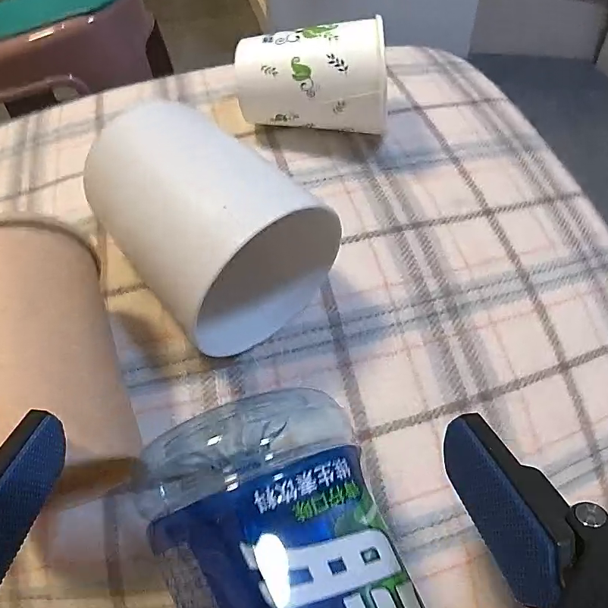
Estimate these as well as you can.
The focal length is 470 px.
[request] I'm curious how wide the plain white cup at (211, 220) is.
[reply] 66 mm.
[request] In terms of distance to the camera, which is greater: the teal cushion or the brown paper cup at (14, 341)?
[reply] The teal cushion.
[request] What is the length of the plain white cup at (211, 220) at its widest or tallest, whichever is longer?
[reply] 116 mm.
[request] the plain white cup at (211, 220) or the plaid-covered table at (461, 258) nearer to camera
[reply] The plain white cup.
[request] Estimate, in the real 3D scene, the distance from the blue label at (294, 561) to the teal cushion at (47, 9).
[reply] 740 mm.
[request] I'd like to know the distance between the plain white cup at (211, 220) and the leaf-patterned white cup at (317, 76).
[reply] 123 mm.
